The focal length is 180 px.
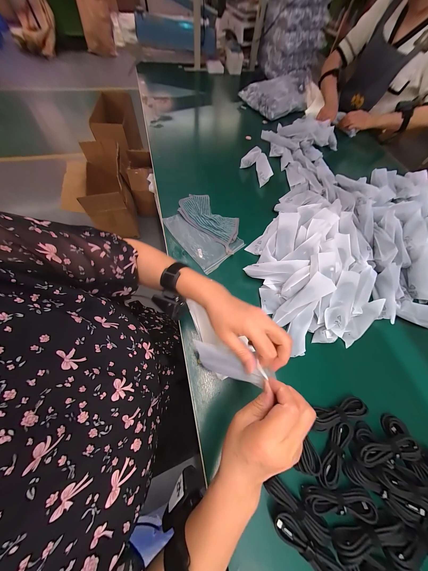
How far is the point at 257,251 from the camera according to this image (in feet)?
1.598

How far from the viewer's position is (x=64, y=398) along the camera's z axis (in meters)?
0.164

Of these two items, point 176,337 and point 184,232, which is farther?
point 184,232

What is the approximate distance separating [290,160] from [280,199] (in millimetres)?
181

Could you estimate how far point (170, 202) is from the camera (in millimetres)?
1012

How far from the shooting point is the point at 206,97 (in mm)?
932

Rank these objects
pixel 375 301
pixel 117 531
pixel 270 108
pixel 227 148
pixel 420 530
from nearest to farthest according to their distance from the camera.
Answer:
pixel 117 531
pixel 420 530
pixel 375 301
pixel 270 108
pixel 227 148

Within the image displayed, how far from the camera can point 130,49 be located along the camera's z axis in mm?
1031

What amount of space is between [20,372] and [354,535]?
487mm

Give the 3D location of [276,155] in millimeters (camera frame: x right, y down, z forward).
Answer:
(242, -501, 694)

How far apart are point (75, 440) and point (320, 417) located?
373 mm

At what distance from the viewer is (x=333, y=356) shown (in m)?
0.452

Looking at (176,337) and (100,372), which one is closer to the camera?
(100,372)

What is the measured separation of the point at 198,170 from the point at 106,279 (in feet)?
2.889

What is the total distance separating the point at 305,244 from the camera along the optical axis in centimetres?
42.5

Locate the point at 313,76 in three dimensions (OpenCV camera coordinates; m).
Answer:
(0.550, -1.161, 0.998)

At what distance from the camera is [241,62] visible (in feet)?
3.080

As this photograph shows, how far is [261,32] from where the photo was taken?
2.952 feet

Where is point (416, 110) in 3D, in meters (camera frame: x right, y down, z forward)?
(0.789, -0.681, 0.699)

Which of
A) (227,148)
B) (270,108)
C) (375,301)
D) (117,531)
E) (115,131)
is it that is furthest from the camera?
(115,131)

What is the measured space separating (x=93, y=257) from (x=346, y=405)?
0.508 meters

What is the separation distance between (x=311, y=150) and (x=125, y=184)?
116.7cm
